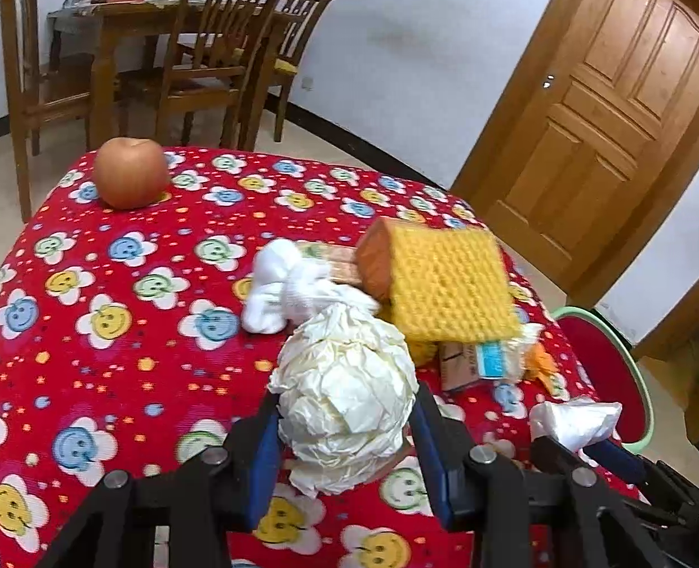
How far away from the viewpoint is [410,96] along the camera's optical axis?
163.9 cm

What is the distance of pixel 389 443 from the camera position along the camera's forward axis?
0.10 metres

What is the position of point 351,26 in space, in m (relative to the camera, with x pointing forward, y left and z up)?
(1.612, -0.005, 1.507)

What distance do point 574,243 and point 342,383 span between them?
77.27 inches

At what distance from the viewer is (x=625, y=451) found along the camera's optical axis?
0.515 ft

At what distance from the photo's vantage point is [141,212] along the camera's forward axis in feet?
0.87

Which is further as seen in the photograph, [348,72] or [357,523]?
[348,72]

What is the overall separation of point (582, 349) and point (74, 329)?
64.9 centimetres

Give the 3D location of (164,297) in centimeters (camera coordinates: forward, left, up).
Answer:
(21.1, 12.5, -0.8)

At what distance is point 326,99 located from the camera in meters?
1.92

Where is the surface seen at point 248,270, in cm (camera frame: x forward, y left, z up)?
(25.8, 7.8, 1.1)

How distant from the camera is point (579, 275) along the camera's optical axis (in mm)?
1637

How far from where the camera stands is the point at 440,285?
0.674 feet

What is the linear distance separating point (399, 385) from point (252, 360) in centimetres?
12.8

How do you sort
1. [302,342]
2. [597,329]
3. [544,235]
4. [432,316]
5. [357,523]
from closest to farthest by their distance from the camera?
1. [302,342]
2. [357,523]
3. [432,316]
4. [597,329]
5. [544,235]

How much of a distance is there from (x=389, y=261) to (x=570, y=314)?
1.267 feet

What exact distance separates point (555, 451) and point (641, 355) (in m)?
1.92

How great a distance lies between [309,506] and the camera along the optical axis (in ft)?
0.49

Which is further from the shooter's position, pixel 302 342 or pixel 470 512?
pixel 302 342

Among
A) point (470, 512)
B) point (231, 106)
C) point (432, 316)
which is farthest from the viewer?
point (231, 106)

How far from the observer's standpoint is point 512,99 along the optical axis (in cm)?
134.2

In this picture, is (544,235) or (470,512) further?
(544,235)

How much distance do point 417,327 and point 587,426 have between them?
0.12 metres
